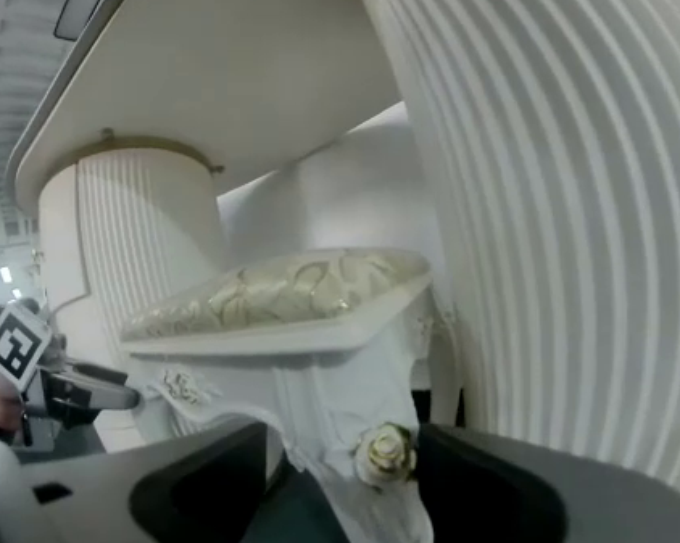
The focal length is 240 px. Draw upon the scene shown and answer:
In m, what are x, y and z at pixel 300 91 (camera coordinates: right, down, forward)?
(-0.067, -0.320, 0.384)

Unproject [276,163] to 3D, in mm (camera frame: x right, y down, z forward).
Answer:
(-172, -299, 640)

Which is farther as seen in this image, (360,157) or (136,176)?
(360,157)

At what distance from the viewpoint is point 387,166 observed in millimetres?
561

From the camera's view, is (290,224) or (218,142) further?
(290,224)

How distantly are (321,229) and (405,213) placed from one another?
0.740ft

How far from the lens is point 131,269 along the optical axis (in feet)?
1.04

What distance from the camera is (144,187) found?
0.34 m

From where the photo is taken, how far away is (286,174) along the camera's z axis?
67.1cm

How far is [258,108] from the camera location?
1.310 ft

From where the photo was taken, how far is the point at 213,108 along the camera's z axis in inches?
14.10

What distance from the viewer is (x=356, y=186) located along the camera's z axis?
0.60m

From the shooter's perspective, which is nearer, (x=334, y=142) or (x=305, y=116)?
(x=305, y=116)

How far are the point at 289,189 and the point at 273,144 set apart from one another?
0.15 meters

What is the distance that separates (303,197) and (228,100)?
0.34 meters

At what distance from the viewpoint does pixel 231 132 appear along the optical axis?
443 mm

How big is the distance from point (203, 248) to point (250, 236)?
12.64 inches
